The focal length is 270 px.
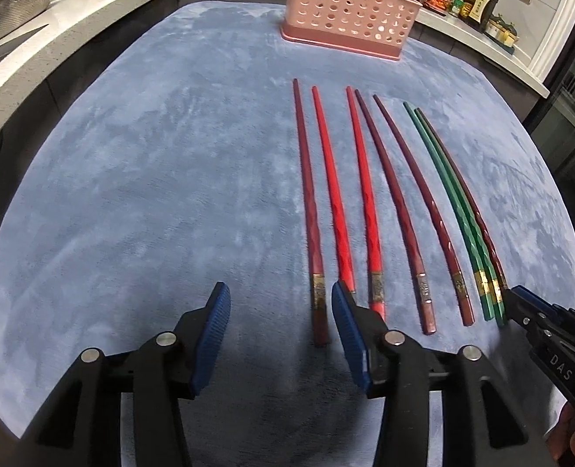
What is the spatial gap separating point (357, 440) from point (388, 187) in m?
0.176

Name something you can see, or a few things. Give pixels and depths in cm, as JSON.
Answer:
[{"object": "bright-red chopstick", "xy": [336, 204], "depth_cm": 17.8}]

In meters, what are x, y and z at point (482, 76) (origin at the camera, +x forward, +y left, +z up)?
(0.421, -0.460, 0.352)

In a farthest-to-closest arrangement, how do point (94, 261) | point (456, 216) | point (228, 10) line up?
point (228, 10), point (456, 216), point (94, 261)

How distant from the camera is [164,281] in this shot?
0.459ft

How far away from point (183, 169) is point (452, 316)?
8.42 inches

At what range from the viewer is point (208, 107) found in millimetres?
208

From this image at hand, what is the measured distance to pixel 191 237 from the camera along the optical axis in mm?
154

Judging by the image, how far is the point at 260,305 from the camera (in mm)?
143

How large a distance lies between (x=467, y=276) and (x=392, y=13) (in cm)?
34.0

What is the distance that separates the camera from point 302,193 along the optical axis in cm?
18.0

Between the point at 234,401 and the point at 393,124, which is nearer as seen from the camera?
the point at 234,401

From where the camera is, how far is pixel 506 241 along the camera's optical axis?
194 millimetres

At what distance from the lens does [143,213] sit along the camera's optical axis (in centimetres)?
15.5

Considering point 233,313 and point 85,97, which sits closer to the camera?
point 233,313

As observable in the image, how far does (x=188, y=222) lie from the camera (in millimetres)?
158

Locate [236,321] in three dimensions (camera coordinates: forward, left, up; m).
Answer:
(0.137, 0.027, -0.047)

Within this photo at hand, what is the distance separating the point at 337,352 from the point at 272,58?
0.301 meters
